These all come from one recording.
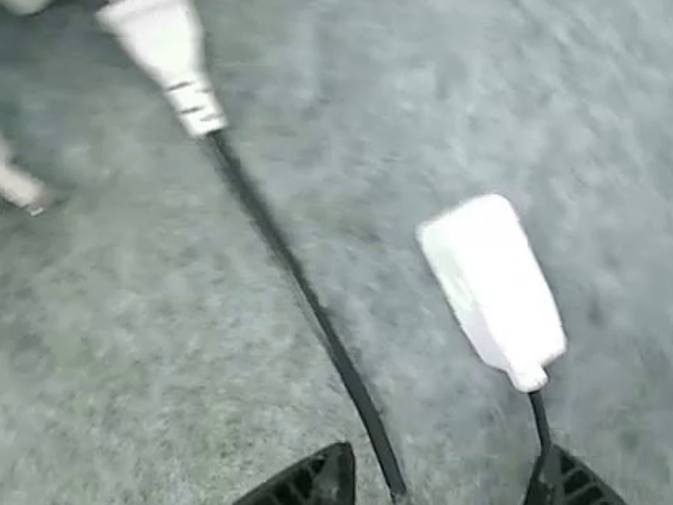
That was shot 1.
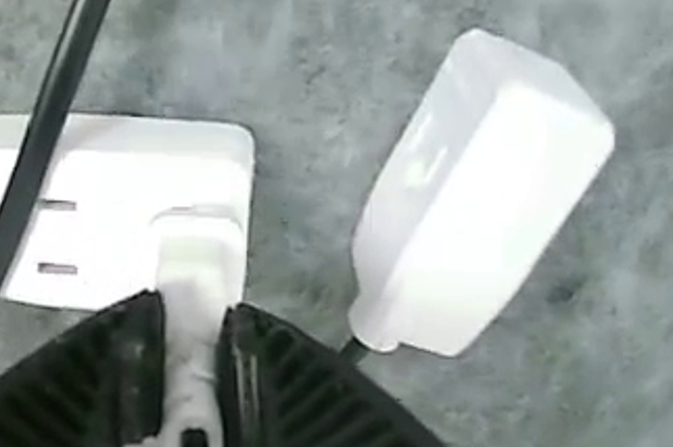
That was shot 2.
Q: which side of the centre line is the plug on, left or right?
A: right
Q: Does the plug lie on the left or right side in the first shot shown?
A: right
